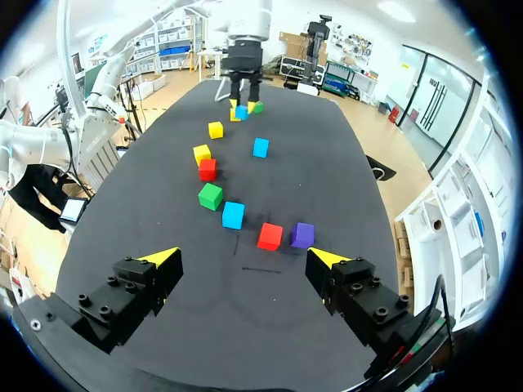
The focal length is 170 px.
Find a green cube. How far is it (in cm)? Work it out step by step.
Location: (211, 195)
Edges: (205, 207), (215, 186)
Apparent size = sqrt((215 - 205)^2 + (207 - 186)^2) = 23 px
Actual size: about 3.9 cm
Distance = focal length * actual size / apparent size = 170 * 3.9 / 23 = 28.8 cm
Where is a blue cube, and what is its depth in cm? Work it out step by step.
Location: (233, 211)
Edges: (230, 228), (235, 202)
Apparent size = sqrt((235 - 230)^2 + (228 - 202)^2) = 26 px
Actual size: about 4.1 cm
Distance = focal length * actual size / apparent size = 170 * 4.1 / 26 = 26.8 cm
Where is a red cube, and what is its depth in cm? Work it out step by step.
Location: (271, 234)
Edges: (260, 234), (281, 240)
Apparent size = sqrt((281 - 260)^2 + (240 - 234)^2) = 22 px
Actual size: about 3.2 cm
Distance = focal length * actual size / apparent size = 170 * 3.2 / 22 = 24.7 cm
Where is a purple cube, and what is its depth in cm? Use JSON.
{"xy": [302, 238], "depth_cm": 24.0}
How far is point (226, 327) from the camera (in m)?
0.175
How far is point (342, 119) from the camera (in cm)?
56.7
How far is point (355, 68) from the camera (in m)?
2.641
